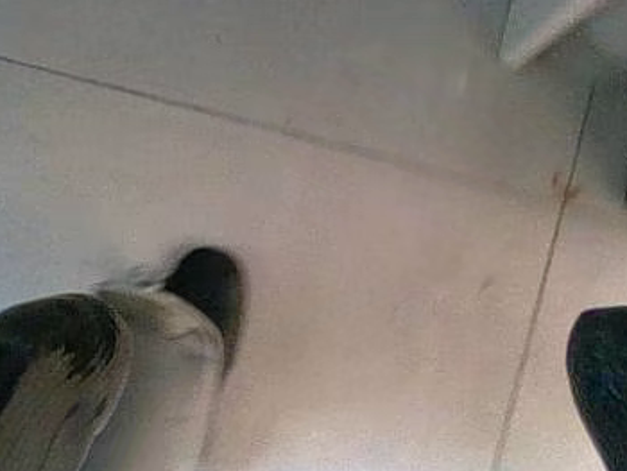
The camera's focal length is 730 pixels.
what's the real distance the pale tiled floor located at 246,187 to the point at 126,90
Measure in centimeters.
14.1 cm
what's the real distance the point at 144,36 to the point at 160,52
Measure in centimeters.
2.1 cm
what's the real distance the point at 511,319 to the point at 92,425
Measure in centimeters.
63.2 cm
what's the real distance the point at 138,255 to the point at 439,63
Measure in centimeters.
32.7 cm
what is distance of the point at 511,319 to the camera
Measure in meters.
0.686 m
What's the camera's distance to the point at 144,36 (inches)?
25.9 in
